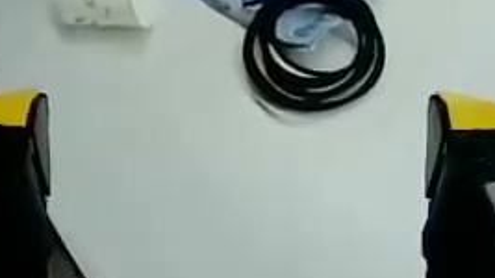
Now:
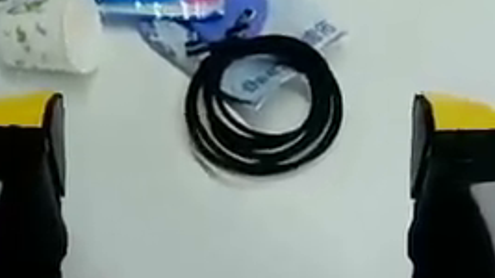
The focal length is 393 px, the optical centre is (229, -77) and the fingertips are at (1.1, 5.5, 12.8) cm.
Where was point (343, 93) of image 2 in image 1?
[384, 39]
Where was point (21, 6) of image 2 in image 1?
out of view
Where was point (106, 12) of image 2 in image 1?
out of view
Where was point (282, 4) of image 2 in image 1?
out of view
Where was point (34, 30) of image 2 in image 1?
out of view
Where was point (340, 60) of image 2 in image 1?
[379, 9]
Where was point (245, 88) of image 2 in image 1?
[297, 34]
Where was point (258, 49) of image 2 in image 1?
out of view
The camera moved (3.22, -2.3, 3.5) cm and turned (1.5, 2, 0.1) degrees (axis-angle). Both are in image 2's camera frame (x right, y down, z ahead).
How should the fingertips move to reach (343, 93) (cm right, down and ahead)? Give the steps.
In image 1: (384, 39)
Lens distortion: too large to triangulate
Depth ≈ 26.4 cm
Right of the camera ≈ 8.4 cm
Down from the camera ≈ 12.6 cm
Offset = (right, down, depth) - fingertips = (8.4, 12.6, 26.4) - (1.1, 5.5, 12.8) = (7.3, 7.1, 13.6) cm
Between the fingers? no
